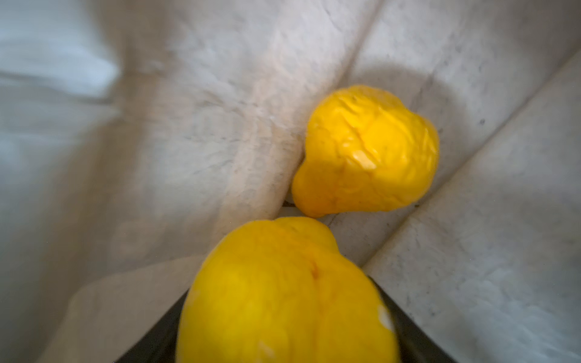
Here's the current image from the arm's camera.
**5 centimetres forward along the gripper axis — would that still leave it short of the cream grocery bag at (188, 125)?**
nope

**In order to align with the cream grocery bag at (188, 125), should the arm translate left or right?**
left

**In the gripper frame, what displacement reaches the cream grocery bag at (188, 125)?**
left 3.6 centimetres, up 6.6 centimetres and forward 2.0 centimetres

